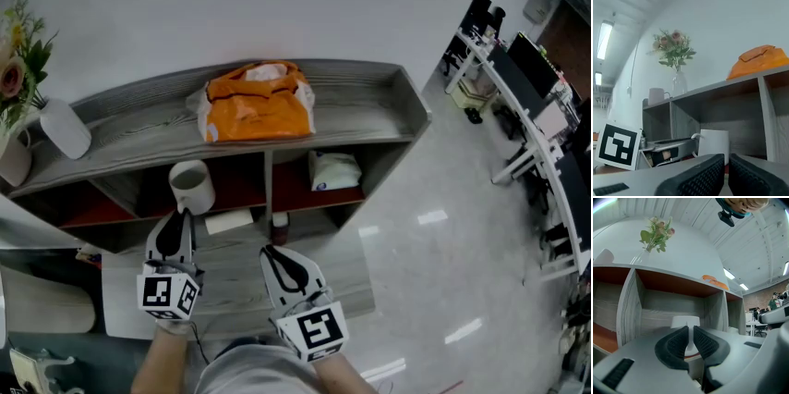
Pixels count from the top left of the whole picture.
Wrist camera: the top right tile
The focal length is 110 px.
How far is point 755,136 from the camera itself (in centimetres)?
28.2

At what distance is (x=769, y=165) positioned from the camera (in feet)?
0.202

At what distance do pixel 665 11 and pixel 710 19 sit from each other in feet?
2.953

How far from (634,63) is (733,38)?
1.602m

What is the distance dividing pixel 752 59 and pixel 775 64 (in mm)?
73

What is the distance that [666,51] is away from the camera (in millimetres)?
449

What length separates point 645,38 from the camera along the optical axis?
1.427 m

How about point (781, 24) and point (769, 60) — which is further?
point (781, 24)

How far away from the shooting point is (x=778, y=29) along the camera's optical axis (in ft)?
0.835

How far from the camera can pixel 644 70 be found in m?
1.194

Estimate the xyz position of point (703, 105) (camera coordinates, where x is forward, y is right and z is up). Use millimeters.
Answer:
(453, 52, -30)

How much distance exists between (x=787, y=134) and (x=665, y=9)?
1543 mm

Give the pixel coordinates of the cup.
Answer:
(713, 142)

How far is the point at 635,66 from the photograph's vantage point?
153.3 cm

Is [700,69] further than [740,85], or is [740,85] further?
[700,69]

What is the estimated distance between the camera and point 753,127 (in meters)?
0.289

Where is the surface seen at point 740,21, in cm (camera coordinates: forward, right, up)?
(37.5, 18.3, 33.0)

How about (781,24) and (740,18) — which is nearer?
(781,24)
